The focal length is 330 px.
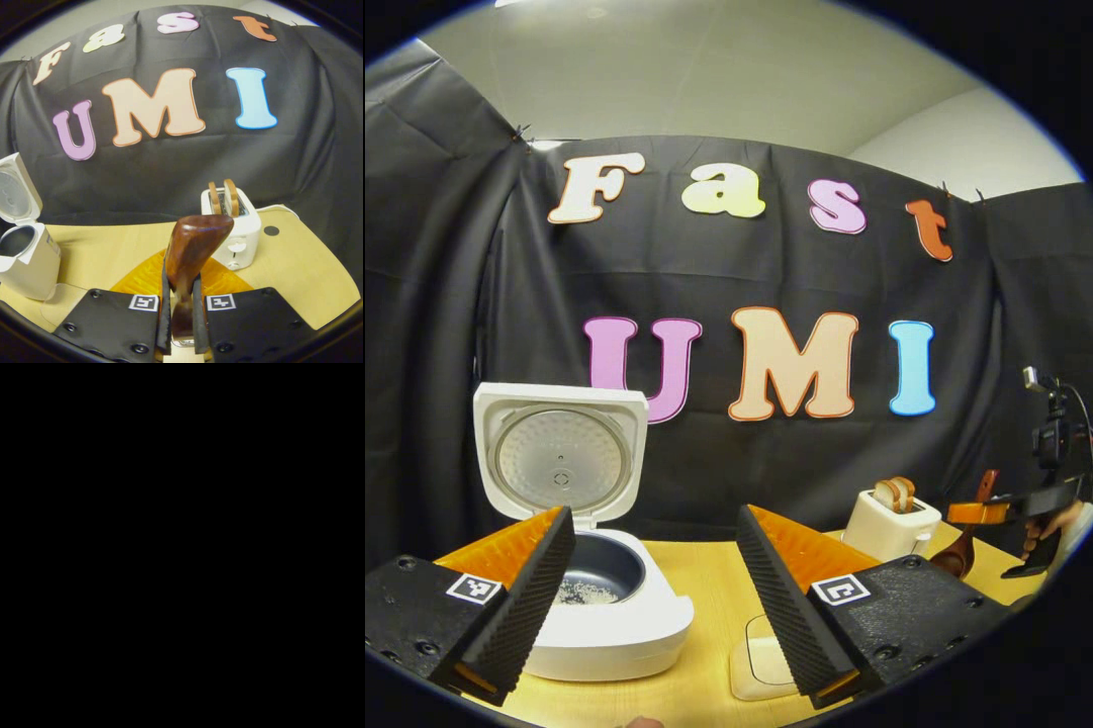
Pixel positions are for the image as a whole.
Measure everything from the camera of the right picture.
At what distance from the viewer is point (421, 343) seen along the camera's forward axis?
1.476 ft

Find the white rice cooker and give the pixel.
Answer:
[611,628]

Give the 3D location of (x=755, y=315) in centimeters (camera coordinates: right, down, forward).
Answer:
(6.5, -13.0, 75.2)

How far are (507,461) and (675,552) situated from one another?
470 millimetres

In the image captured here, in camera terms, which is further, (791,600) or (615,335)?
(615,335)

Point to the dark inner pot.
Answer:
(597, 577)

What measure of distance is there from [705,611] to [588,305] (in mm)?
815

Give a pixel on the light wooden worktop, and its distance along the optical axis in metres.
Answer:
[712, 605], 0.410 metres

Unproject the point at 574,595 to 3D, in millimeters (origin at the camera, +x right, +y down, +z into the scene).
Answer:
(-208, 407, 332)

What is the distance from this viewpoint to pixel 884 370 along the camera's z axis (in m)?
0.789

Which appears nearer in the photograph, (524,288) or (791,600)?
(791,600)

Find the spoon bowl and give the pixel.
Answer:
(956, 561)

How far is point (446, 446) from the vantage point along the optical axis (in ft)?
1.708

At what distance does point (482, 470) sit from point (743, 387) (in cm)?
57.6

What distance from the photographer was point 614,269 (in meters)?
0.766

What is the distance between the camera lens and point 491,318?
0.666 m

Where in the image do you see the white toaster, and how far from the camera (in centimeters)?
(889, 520), 47.1 centimeters

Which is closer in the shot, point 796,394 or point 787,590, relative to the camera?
point 787,590

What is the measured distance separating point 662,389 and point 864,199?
2.864 feet

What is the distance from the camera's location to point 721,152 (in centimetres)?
80.4

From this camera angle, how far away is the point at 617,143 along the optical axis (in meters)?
0.793

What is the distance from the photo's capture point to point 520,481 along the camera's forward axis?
0.363 metres
